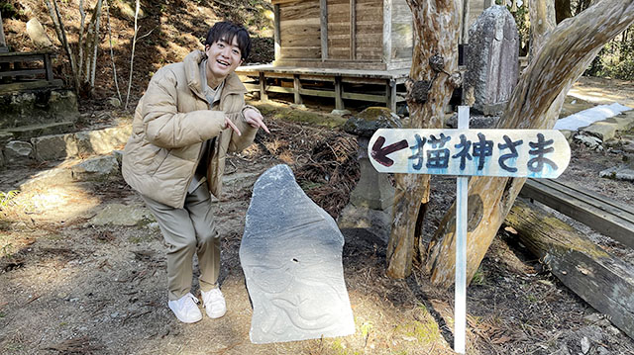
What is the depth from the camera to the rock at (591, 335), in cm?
276.6
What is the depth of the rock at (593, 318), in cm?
290.2
